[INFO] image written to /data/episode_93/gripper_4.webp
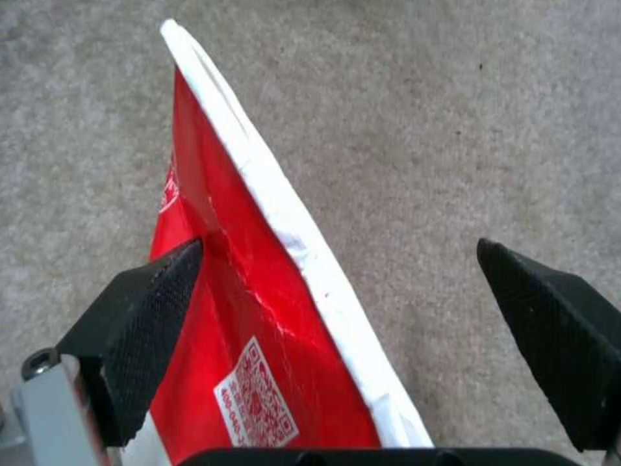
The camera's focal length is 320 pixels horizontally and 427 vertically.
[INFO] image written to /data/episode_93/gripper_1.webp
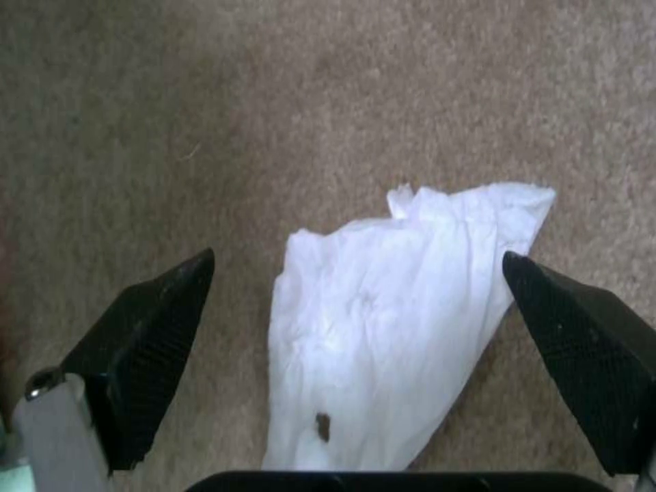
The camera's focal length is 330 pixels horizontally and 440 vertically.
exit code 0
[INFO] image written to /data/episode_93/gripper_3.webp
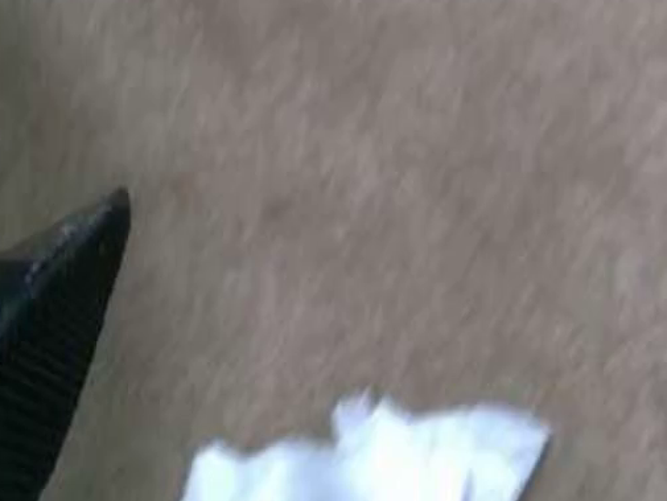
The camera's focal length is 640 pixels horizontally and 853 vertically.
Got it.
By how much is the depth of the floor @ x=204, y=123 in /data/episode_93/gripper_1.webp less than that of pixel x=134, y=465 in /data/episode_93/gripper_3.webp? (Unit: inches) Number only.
2.1
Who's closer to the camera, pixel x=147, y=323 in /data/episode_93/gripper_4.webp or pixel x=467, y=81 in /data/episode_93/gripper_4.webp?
pixel x=147, y=323 in /data/episode_93/gripper_4.webp
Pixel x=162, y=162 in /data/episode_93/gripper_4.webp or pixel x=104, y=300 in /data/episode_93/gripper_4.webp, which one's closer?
pixel x=104, y=300 in /data/episode_93/gripper_4.webp
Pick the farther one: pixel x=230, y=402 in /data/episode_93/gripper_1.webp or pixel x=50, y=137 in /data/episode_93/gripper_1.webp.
pixel x=50, y=137 in /data/episode_93/gripper_1.webp
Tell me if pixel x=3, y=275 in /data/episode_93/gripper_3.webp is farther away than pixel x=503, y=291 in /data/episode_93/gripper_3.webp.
no
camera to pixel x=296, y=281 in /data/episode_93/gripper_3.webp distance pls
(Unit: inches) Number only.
8.4
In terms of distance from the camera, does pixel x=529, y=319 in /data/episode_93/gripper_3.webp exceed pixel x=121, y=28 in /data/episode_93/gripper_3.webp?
no
